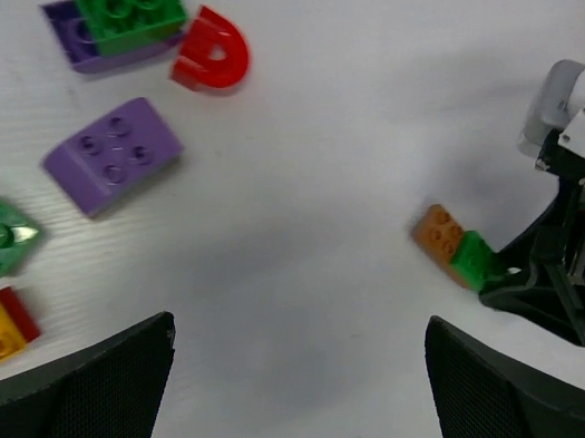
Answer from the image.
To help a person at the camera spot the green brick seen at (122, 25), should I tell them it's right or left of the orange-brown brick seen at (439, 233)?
Left
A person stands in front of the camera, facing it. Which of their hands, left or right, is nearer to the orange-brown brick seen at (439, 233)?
Left
